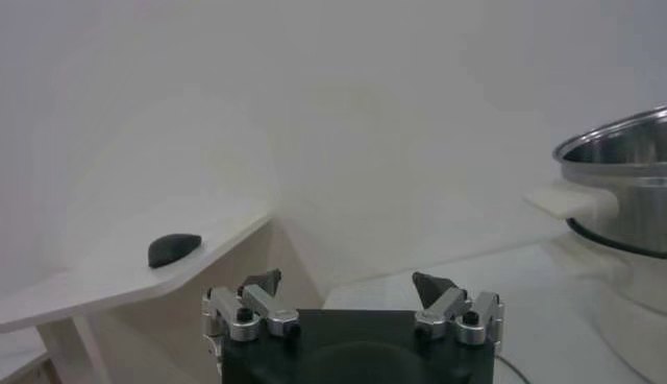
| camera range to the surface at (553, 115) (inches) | 24.0 |
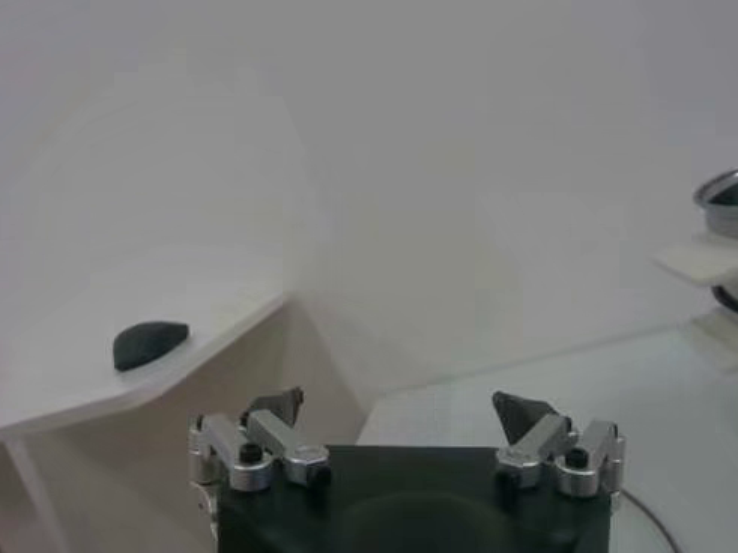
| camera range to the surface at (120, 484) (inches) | 36.8 |
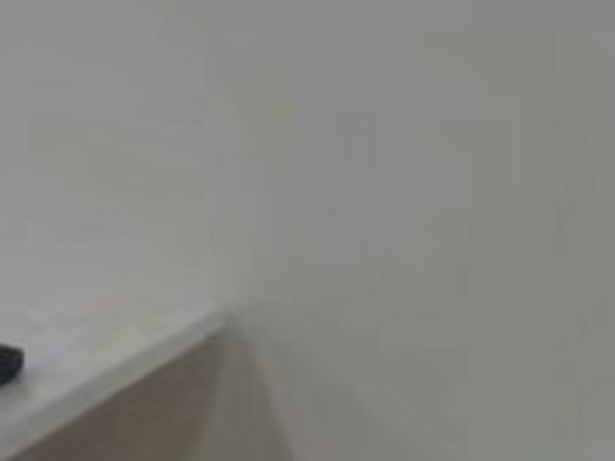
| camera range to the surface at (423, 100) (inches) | 25.6 |
